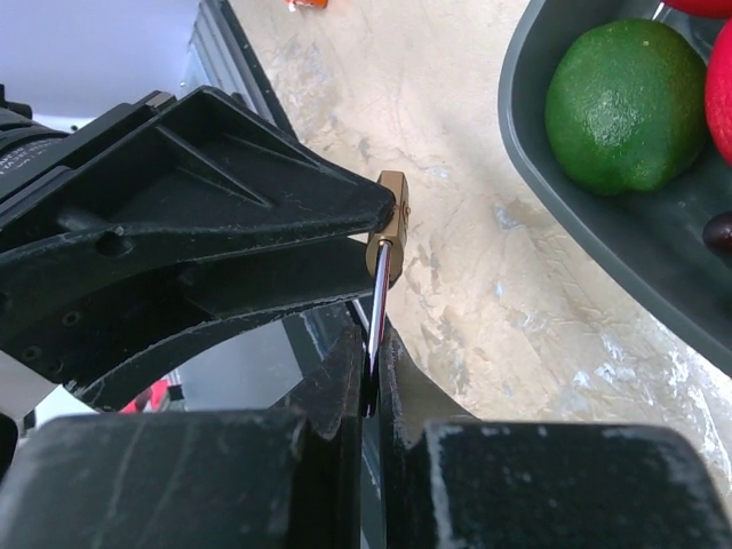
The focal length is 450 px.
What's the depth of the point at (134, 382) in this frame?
Roughly 16.4 cm.
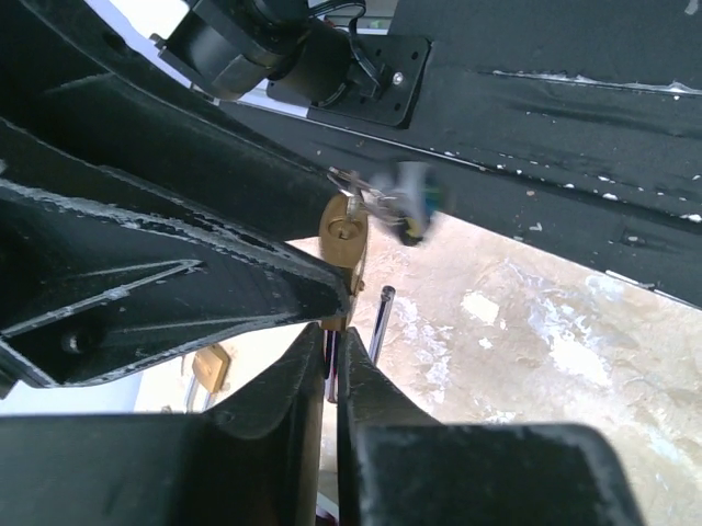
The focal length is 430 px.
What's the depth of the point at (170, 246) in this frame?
Roughly 9.4 cm.
